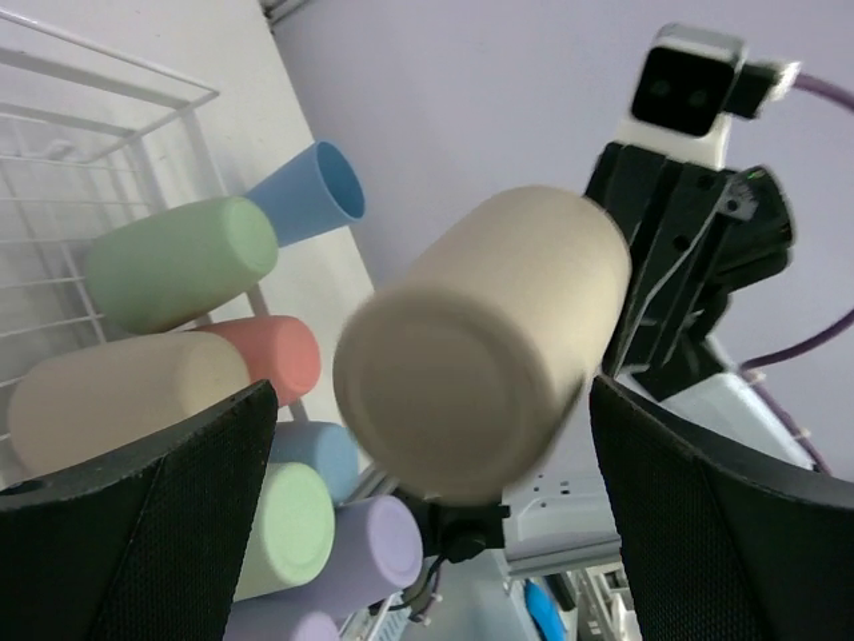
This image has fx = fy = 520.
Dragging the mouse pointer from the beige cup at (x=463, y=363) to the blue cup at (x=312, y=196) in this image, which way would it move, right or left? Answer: left
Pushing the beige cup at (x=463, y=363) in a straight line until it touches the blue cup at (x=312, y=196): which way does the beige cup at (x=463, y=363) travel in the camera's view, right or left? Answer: left
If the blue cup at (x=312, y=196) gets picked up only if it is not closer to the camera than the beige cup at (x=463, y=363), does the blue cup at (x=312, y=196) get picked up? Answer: yes
